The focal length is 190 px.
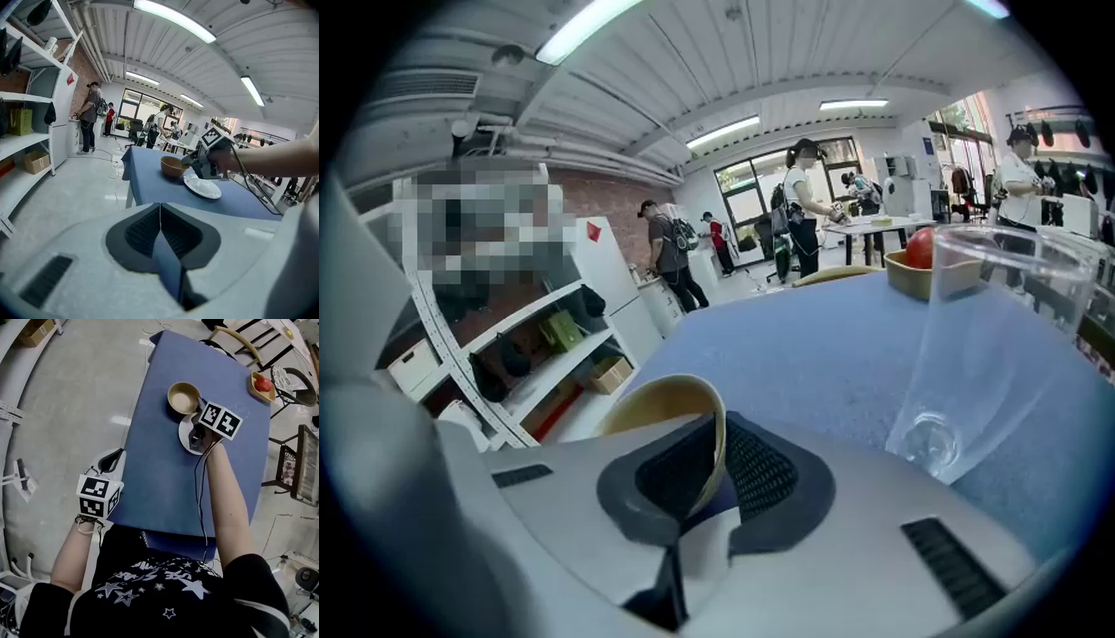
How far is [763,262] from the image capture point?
429.0cm

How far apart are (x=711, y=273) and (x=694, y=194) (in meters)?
2.276

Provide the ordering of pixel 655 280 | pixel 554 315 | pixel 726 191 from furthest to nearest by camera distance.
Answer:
pixel 726 191
pixel 655 280
pixel 554 315

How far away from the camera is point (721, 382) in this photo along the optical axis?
0.226 meters

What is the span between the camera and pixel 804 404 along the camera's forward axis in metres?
0.161

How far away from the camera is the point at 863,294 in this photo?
0.286 meters

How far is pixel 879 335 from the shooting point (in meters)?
0.193

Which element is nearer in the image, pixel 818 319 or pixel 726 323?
pixel 818 319

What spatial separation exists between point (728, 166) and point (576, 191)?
356.4 centimetres

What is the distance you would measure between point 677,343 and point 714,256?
4.222 metres

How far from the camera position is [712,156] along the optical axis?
3.536 meters

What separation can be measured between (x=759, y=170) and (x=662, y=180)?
7.456 ft

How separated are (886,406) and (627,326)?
5.765 ft

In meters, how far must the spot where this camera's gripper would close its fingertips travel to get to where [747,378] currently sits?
0.119

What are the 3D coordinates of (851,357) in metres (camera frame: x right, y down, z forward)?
(0.147, 0.042, 0.184)

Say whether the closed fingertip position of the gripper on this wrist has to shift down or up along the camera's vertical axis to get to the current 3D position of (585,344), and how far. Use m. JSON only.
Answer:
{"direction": "down", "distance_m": 0.130}

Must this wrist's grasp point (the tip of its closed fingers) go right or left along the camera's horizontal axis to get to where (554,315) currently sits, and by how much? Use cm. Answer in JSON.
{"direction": "left", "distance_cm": 123.0}

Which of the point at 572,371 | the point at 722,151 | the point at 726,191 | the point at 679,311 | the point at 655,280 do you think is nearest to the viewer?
the point at 572,371

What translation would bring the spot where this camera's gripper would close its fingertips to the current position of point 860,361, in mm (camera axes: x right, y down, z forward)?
(159, -8, 68)

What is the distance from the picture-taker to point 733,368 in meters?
0.244

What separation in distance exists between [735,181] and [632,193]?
255.5 centimetres

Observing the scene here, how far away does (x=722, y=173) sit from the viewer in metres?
3.932

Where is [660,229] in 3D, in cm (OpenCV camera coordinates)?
(-66.7, -99.8, 190.2)

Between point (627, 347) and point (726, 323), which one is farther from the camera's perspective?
point (627, 347)

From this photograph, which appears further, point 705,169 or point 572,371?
point 705,169

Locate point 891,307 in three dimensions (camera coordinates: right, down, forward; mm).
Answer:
(259, -20, 227)

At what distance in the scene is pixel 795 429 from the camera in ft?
0.466
